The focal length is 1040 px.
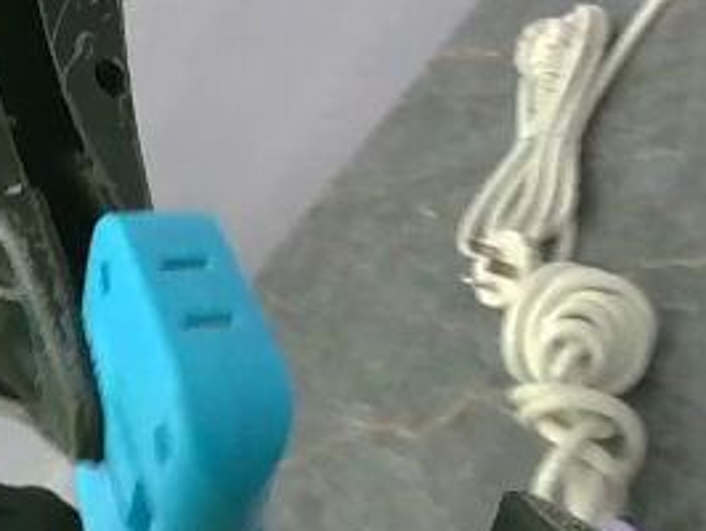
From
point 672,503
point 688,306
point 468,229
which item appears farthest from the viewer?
point 468,229

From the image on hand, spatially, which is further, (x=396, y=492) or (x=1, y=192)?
(x=396, y=492)

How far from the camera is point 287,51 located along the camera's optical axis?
0.775 meters

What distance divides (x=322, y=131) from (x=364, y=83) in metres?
0.047

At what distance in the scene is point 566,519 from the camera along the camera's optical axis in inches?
5.15

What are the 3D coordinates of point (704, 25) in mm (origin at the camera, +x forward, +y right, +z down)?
(542, 168, -114)

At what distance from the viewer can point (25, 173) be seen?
0.195m

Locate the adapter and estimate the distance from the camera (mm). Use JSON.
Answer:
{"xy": [181, 428], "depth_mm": 129}

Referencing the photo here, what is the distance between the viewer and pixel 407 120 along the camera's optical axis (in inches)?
28.04

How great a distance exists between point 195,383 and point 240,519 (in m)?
0.020

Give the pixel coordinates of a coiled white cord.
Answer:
(566, 309)

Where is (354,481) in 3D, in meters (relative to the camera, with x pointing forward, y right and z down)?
(0.531, 0.000, 0.112)

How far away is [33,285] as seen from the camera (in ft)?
0.584

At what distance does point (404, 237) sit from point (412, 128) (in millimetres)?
102

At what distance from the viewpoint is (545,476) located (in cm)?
38.1

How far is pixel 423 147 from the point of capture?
0.676 metres

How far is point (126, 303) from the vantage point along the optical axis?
0.487 feet

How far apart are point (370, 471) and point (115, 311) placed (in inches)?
15.25

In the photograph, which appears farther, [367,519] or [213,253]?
[367,519]
